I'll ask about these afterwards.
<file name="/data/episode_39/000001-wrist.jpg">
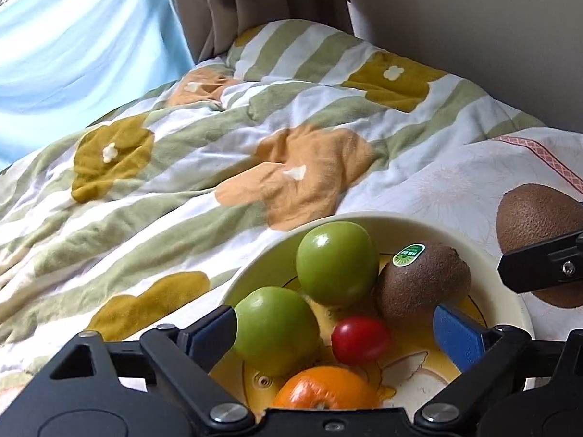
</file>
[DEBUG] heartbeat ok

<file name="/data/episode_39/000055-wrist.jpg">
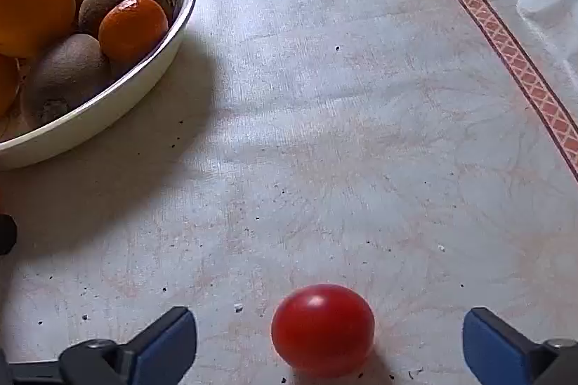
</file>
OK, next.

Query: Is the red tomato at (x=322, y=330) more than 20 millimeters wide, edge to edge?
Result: yes
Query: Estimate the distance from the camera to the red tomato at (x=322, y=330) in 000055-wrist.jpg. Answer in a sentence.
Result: The depth at the red tomato at (x=322, y=330) in 000055-wrist.jpg is 160 millimeters.
